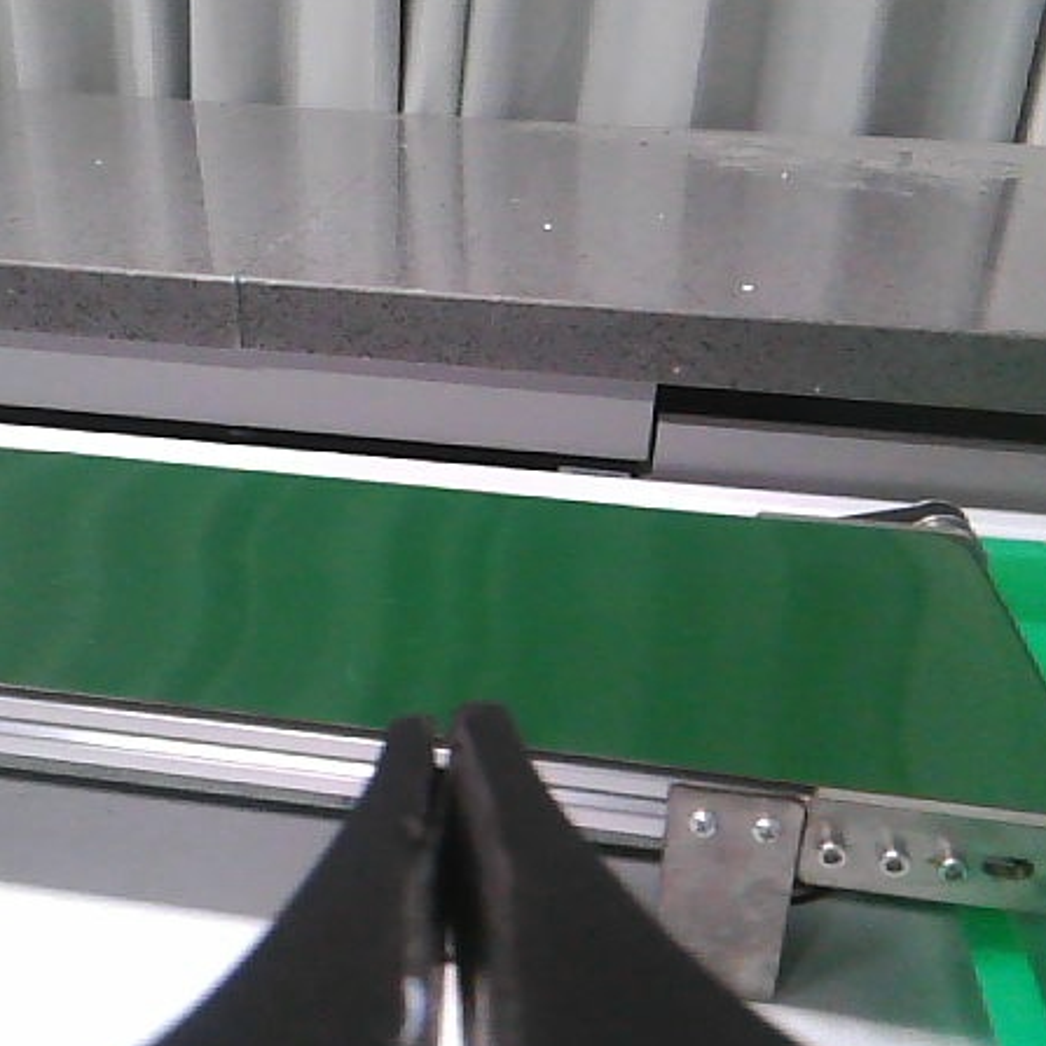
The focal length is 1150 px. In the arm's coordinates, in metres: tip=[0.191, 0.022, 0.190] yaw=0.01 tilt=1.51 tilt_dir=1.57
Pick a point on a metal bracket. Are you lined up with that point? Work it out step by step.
Metal bracket: at (738, 864)
Spot straight below the gripper: below the picture
Gap right in the picture: about 0.079 m
Gap up in the picture: about 0.139 m
Picture right, in the arm's axes = (cos(yaw), sin(yaw)) = (cos(0.01), sin(0.01)) = (1.000, 0.010)
Picture up, in the arm's axes = (-sin(yaw), cos(yaw)) = (-0.010, 1.000)
Move = gap right * picture right + gap up * picture up = 0.079 * (1.000, 0.010) + 0.139 * (-0.010, 1.000) = (0.078, 0.140) m
New position = tip + move = (0.191, 0.022) + (0.078, 0.140) = (0.269, 0.162) m
Length of the move = sqrt(0.078^2 + 0.140^2) = 0.160 m
Lined up (within 0.02 m)? 0.160 >= 0.02, so no
